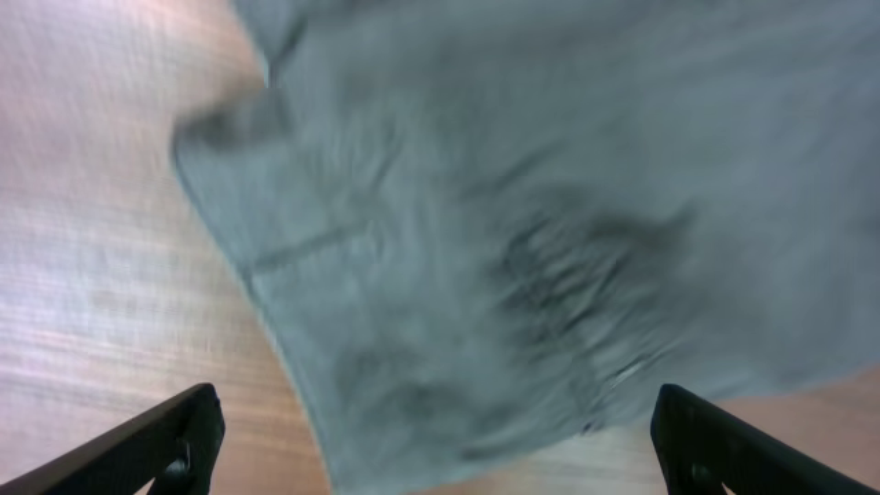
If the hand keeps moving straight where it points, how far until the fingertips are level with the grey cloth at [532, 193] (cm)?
11.3 cm
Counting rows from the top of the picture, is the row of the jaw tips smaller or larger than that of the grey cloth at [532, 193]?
larger
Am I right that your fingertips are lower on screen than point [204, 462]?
no
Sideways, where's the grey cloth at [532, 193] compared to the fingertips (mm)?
40 mm right
